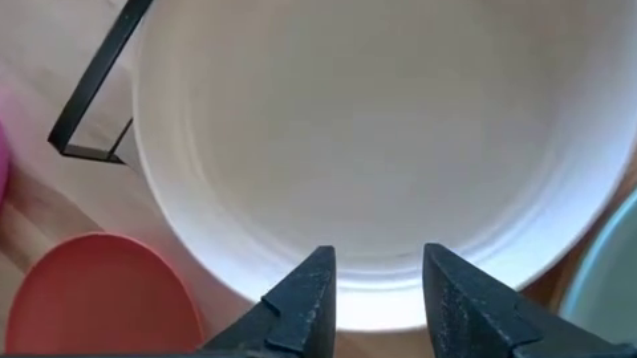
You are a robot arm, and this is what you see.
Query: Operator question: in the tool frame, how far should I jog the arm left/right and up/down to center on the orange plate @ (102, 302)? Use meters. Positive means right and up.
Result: -0.225, -0.176
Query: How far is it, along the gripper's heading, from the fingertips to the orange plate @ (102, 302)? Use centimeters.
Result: 22.8
